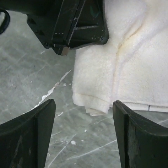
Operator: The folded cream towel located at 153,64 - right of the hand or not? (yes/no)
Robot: Yes
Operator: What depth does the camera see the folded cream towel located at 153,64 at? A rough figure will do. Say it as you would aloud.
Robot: Twenty-two centimetres
